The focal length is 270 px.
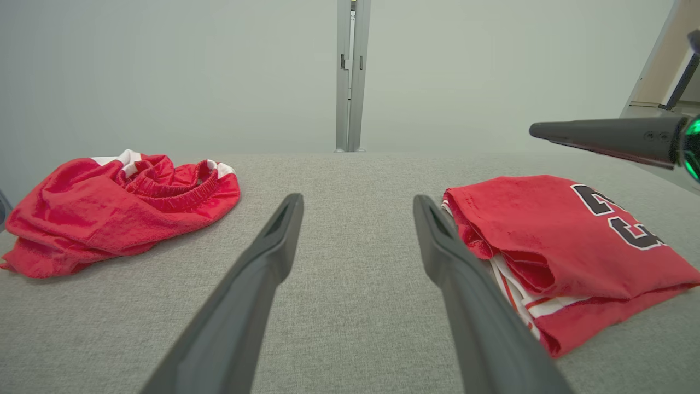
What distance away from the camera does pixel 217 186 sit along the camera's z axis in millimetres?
327

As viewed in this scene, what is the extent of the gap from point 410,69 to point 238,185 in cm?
58.2

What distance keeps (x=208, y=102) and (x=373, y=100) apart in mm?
443

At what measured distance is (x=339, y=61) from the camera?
0.691m

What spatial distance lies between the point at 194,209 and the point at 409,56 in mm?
653

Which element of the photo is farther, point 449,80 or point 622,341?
point 449,80

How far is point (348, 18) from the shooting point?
0.645 metres

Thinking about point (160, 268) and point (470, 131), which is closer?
point (160, 268)

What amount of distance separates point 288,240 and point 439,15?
784 mm

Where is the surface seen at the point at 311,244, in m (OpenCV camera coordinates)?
(-0.038, 0.057, 0.272)

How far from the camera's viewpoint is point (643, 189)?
0.421m

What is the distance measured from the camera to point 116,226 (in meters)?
0.232

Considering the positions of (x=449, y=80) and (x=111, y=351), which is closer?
(x=111, y=351)

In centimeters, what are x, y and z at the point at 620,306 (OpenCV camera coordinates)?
(23.0, 10.1, 21.4)

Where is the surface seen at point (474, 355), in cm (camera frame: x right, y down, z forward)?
(2.9, 3.9, 6.0)

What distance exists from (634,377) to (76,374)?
0.402 m

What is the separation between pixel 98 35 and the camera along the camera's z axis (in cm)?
57.8

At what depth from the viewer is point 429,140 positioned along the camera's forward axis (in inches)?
33.48

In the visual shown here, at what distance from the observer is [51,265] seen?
0.710 ft

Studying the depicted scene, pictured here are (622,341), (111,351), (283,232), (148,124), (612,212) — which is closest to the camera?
(283,232)

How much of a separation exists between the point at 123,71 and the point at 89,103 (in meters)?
0.130

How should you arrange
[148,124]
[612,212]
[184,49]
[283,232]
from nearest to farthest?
[283,232]
[612,212]
[184,49]
[148,124]

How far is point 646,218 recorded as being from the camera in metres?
0.343
